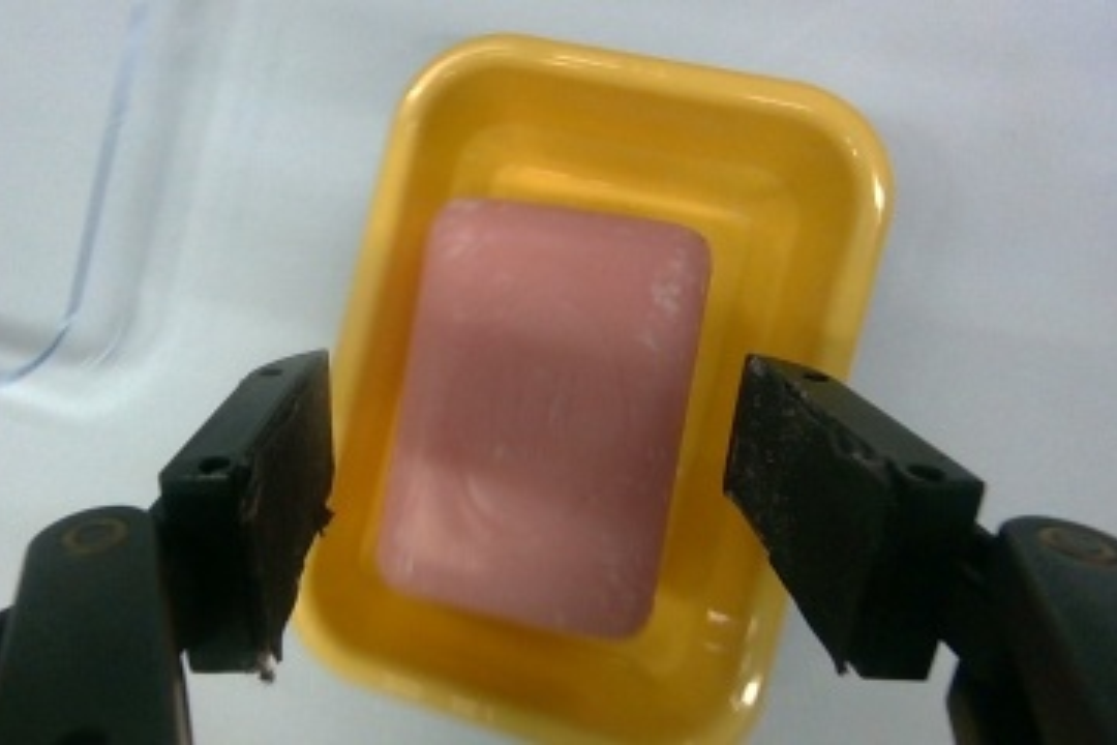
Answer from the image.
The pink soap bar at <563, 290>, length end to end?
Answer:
7.4 cm.
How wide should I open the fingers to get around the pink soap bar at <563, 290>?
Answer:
5.0 cm.
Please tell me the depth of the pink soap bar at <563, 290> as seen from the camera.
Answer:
12.0 cm.
